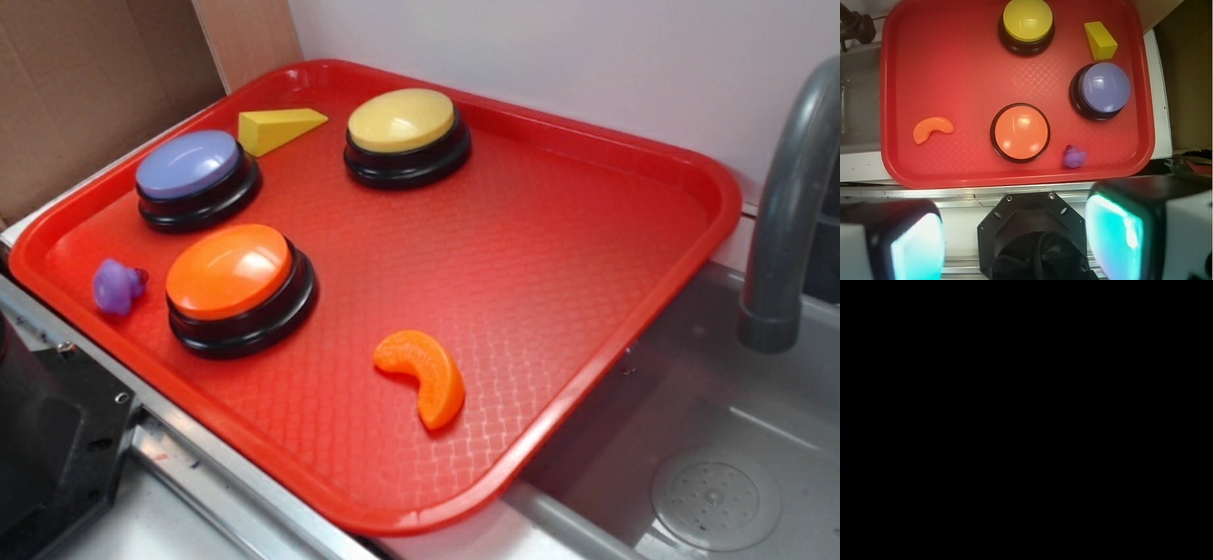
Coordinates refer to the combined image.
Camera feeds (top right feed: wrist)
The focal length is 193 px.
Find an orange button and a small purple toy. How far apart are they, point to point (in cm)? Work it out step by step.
Orange button: pixel (1020, 133), depth ~ 25.9 cm
Small purple toy: pixel (1074, 156), depth ~ 27.6 cm
Gap in the image plane ~ 8.4 cm
Depth gap = 27.6 - 25.9 = 1.7 cm
Straight-line distance = sqrt(gap in the image plane**2 + depth gap**2) = sqrt(8.4**2 + 1.7**2) = 8.6 cm
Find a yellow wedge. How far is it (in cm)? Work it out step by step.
Location: (1100, 40)
Edge pixels: (1088, 43), (1111, 36)
Size in the image = sqrt((1111 - 1088)**2 + (43 - 36)**2) = 24 px
Physical size ~ 3.5 cm
Depth = focal length * physical size / size in the image = 193 * 3.5 / 24 = 28.1 cm
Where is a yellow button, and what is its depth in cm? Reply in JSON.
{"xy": [1026, 18], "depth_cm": 26.5}
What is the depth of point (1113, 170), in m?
0.289
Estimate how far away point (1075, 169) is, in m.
0.293
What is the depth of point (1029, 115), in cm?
26.1
